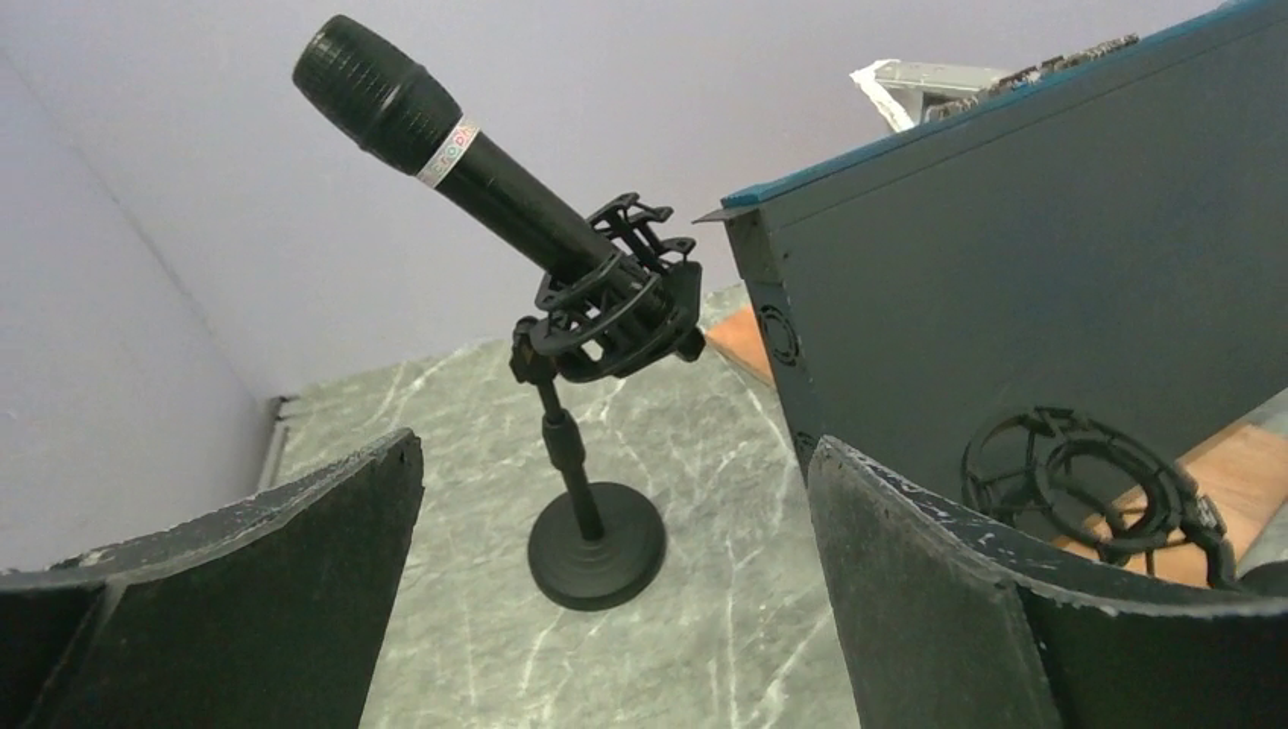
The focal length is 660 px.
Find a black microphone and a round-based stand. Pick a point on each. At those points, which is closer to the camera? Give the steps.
Black microphone: pixel (456, 152), depth ≈ 28.9 cm
Round-based stand: pixel (597, 547), depth ≈ 50.2 cm
Depths: 28.9 < 50.2
Answer: black microphone
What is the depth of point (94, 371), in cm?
50.2
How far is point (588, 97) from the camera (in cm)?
60.1
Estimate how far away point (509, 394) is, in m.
0.673
